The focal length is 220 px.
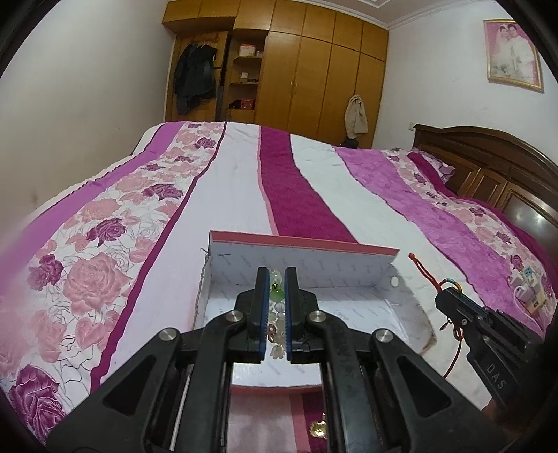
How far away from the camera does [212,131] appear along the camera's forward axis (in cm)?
106.5

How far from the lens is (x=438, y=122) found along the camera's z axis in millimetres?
1390

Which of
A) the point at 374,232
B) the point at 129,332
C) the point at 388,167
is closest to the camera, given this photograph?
the point at 129,332

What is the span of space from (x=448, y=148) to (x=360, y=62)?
1673 mm

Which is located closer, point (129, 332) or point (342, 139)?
point (129, 332)

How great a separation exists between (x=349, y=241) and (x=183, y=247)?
0.333m

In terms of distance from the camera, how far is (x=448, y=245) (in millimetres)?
487

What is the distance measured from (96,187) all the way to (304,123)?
2398 mm

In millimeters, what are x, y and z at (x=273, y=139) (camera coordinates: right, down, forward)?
(-10, -454, 1124)

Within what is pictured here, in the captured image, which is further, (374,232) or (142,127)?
(142,127)

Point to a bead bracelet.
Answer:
(276, 296)

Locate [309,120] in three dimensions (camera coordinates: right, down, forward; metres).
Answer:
(0.422, -1.240, 2.393)

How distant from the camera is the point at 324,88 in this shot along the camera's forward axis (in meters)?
2.198

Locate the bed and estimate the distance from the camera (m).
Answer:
(223,195), 0.546 m

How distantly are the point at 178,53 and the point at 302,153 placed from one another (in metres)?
2.823

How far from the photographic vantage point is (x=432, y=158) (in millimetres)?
1305

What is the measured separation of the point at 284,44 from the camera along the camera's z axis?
1.890m

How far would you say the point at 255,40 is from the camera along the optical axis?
2.084 metres

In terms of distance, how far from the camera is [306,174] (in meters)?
0.875
